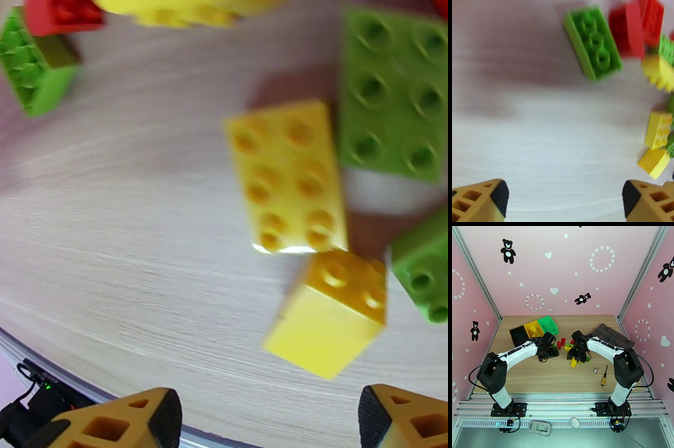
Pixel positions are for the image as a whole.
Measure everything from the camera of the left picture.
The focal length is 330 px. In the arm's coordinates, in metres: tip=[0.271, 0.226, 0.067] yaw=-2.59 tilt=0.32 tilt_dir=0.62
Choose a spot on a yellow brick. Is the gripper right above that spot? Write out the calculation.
Yellow brick: at (327, 314)
Spot straight below the gripper: (296, 342)
Gap right in the image: about 0.010 m
Gap up in the image: about 0.016 m
Image right, in the arm's axes = (cos(yaw), sin(yaw)) = (cos(-2.59), sin(-2.59)) = (-0.852, -0.524)
Image up, in the arm's axes = (-sin(yaw), cos(yaw)) = (0.524, -0.852)
Move = gap right * image right + gap up * image up = 0.010 * (-0.852, -0.524) + 0.016 * (0.524, -0.852) = (0.000, -0.019) m
Target = tip + move = (0.271, 0.226) + (0.000, -0.019) = (0.271, 0.207) m
Distance to move = sqrt(0.000^2 + (-0.019)^2) = 0.019 m
Lined up (within 0.02 m)? 0.019 < 0.02, so yes
